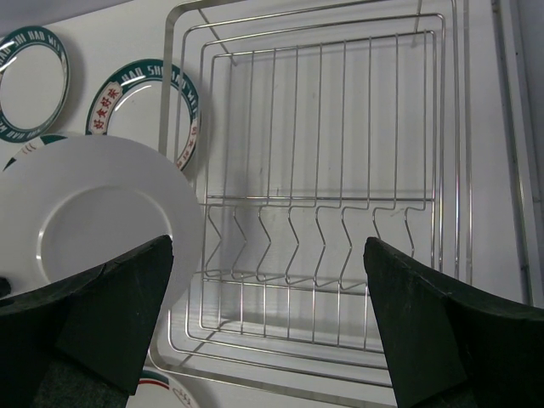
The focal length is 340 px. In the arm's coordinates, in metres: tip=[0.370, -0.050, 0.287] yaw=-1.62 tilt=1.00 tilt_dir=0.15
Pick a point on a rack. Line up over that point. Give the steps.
Rack: pixel (335, 131)
Going straight down, the gripper lands at: (340, 237)
Gap right in the image ≈ -0.005 m
Gap up in the image ≈ 0.130 m
Image right, in the arm's axes = (cos(yaw), sin(yaw)) = (cos(-1.62), sin(-1.62)) = (-0.049, -0.999)
Image up, in the arm's axes = (-sin(yaw), cos(yaw)) = (0.999, -0.049)
Move = gap right * image right + gap up * image up = -0.005 * (-0.049, -0.999) + 0.130 * (0.999, -0.049) = (0.130, -0.001) m
Target = tip + move = (0.370, -0.050) + (0.130, -0.001) = (0.500, -0.051) m
Length of the move = sqrt(0.130^2 + (-0.001)^2) = 0.130 m
Already lined up (within 0.02 m)? 0.130 >= 0.02, so no
